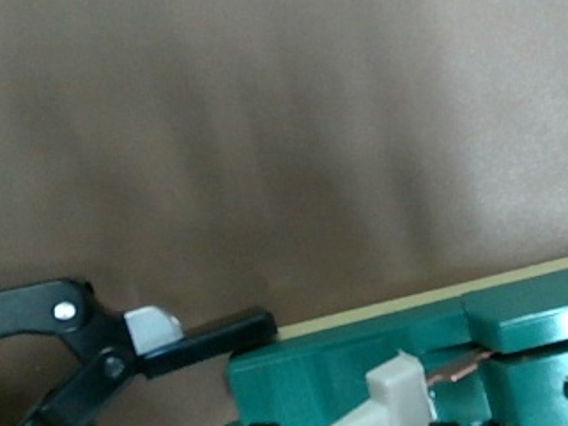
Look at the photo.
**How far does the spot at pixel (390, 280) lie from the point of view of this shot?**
208 mm.

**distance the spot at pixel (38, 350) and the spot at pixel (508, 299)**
151 mm.

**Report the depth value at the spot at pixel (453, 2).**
198 mm.

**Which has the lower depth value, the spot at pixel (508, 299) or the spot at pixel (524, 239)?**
The spot at pixel (508, 299).

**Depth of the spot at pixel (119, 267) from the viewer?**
226 mm.

